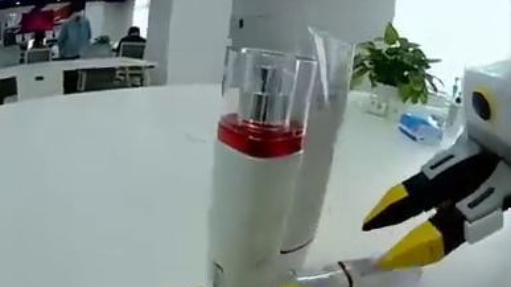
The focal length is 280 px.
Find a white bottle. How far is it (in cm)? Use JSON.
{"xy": [266, 83], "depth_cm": 12.5}
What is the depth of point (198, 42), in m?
2.69
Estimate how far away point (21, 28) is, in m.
3.21
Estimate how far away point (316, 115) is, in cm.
15.6
